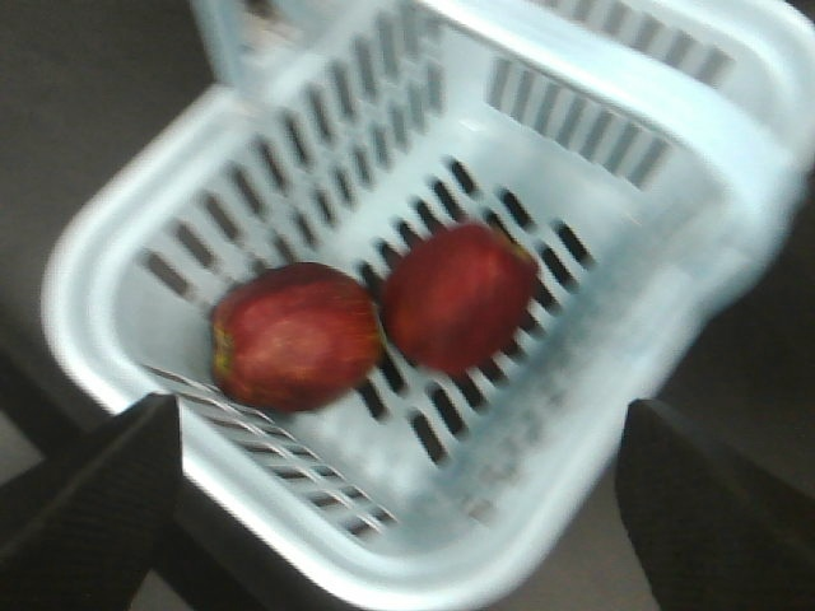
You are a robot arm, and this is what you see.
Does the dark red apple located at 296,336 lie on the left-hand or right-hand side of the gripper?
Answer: Left.
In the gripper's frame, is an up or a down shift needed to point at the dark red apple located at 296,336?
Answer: Down.
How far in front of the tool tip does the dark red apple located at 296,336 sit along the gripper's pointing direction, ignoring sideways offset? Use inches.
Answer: About 6 inches.
